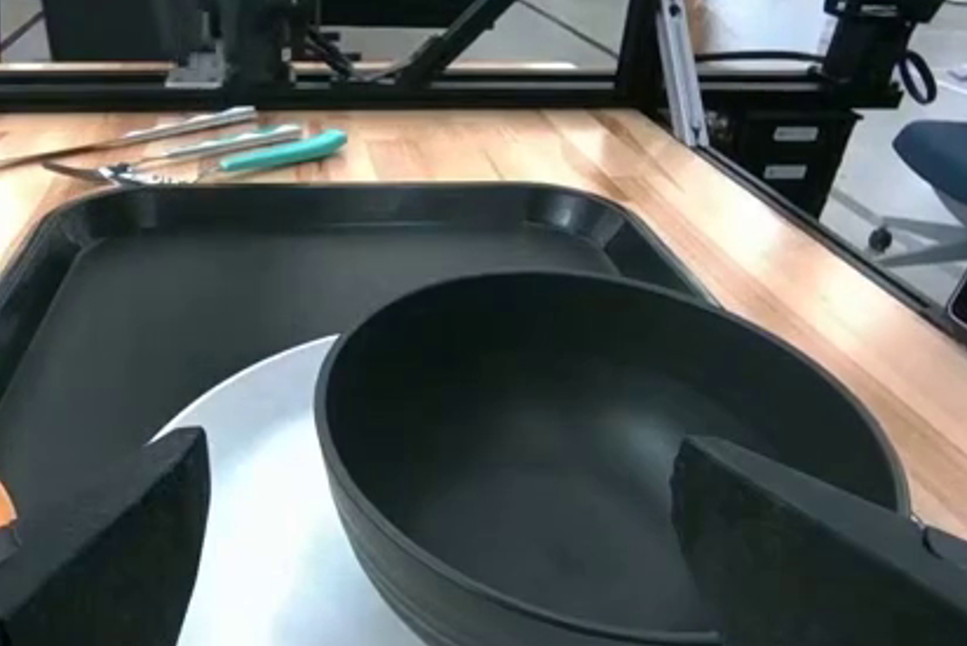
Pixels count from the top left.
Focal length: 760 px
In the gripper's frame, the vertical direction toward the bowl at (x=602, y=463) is down.
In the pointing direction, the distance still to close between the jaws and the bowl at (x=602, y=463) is 14 cm.
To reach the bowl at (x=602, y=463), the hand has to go right.
